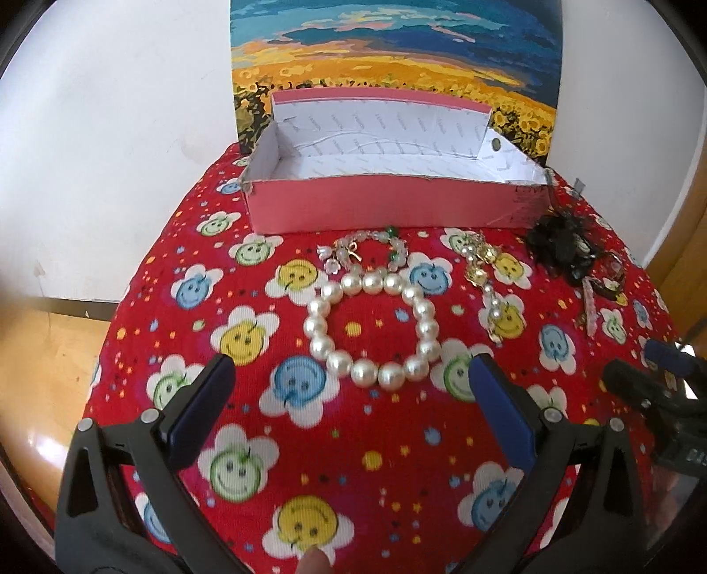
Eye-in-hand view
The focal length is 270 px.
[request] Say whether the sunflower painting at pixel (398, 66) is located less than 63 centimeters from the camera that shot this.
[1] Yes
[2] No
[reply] [1]
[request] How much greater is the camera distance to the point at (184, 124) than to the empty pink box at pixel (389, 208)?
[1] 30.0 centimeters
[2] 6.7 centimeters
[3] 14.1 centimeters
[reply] [3]
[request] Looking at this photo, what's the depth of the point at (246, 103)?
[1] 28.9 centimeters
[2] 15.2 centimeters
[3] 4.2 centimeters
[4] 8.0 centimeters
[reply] [1]
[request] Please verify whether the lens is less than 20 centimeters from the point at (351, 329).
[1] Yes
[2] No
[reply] [1]
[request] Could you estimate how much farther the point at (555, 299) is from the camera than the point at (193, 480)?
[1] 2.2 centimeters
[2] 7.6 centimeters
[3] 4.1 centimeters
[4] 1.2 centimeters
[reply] [2]
